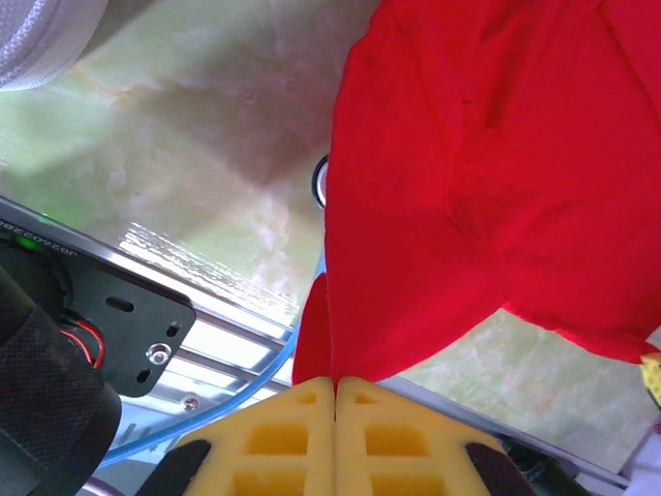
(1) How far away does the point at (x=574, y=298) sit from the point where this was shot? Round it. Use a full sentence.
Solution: The camera sees the point at (x=574, y=298) at a depth of 33 centimetres.
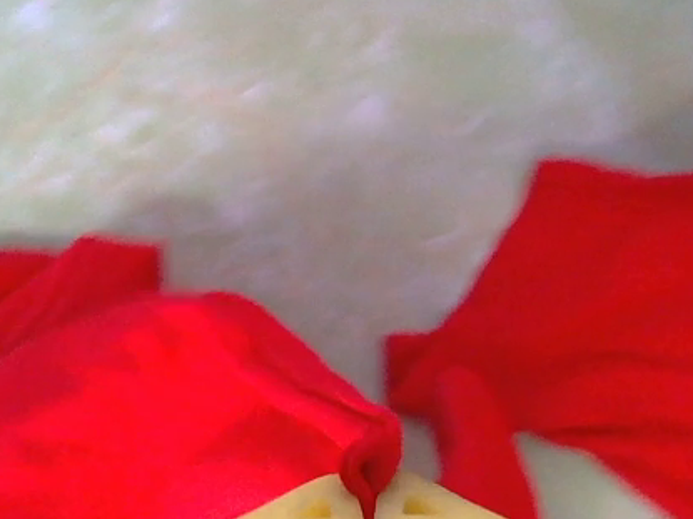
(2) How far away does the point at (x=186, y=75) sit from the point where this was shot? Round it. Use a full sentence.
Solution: The camera sees the point at (x=186, y=75) at a depth of 33 centimetres.
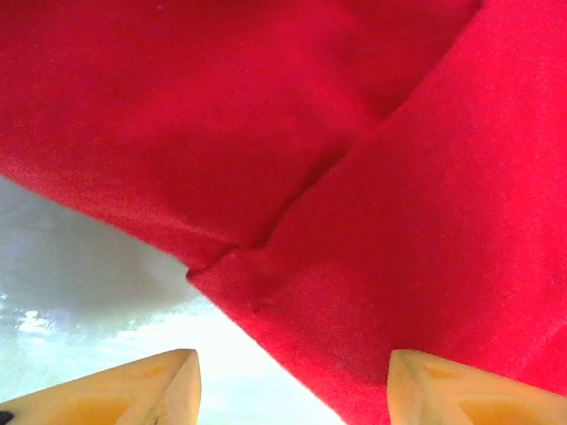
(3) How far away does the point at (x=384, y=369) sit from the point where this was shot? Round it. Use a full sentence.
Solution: The camera sees the point at (x=384, y=369) at a depth of 10 centimetres.
